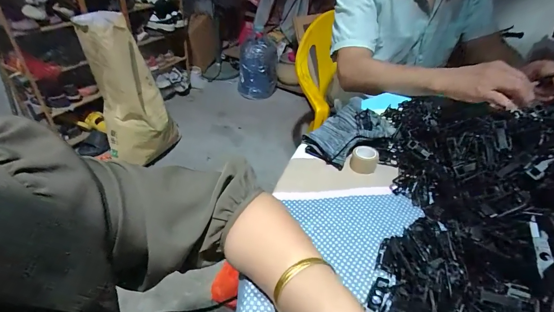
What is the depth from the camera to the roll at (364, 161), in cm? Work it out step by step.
Edges: (349, 160), (378, 160)
Actual size across the view ≈ 4.2 cm
Apparent size = 378 - 349 = 29 px
Focal length ≈ 290 px
Depth = focal length · actual size / apparent size = 290 · 4.2 / 29 = 42.0 cm
